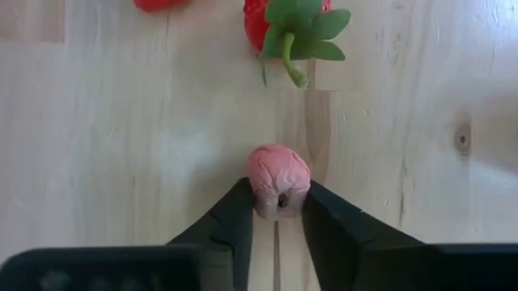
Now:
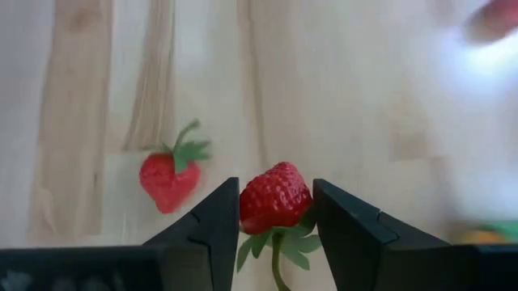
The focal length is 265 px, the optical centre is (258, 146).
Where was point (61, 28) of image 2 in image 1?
out of view
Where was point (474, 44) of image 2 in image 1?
out of view
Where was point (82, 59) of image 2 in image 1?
out of view
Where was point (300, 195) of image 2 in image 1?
moved
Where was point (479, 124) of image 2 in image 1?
out of view
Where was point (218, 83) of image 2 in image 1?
out of view
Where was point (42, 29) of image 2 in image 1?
out of view
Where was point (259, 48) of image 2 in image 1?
out of view
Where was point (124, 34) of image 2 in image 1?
out of view
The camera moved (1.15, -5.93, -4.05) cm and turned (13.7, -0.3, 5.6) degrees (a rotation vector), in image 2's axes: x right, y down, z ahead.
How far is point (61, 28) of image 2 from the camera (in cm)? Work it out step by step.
In image 1: out of view, so can't triangulate
Depth by eye: about 18.6 cm
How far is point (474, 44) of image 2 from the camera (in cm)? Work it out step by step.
In image 1: out of view, so can't triangulate
Depth by eye: about 19.8 cm
